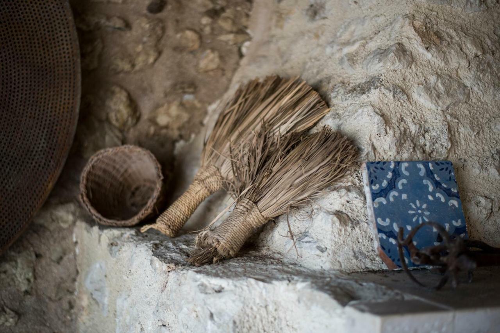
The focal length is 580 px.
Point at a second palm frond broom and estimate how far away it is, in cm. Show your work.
Pixel: (238, 131)
Opposite edges: (142, 231), (302, 80)
Span in the image = √((302 - 142)² + (231 - 80)²) = 220 px
True span ≈ 32.7 cm
Depth = focal length · true span / span in the image = 580 · 32.7 / 220 = 86.2 cm
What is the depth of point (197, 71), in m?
1.022
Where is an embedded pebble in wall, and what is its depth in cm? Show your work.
Pixel: (121, 108)
Opposite edges: (112, 86), (129, 129)
Span in the image = √((129 - 112)² + (129 - 86)²) = 46 px
True span ≈ 7.9 cm
Depth = focal length · true span / span in the image = 580 · 7.9 / 46 = 99.6 cm
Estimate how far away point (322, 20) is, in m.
0.921
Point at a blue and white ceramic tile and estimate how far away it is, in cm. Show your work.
Pixel: (412, 203)
Opposite edges: (367, 201), (461, 205)
Span in the image = √((461 - 367)² + (205 - 201)²) = 94 px
True span ≈ 12.2 cm
Depth = focal length · true span / span in the image = 580 · 12.2 / 94 = 75.3 cm
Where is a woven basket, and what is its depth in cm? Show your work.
Pixel: (122, 185)
Opposite edges: (80, 195), (162, 177)
Span in the image = √((162 - 80)² + (195 - 177)²) = 84 px
True span ≈ 13.9 cm
Depth = focal length · true span / span in the image = 580 · 13.9 / 84 = 96.0 cm
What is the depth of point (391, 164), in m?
0.755
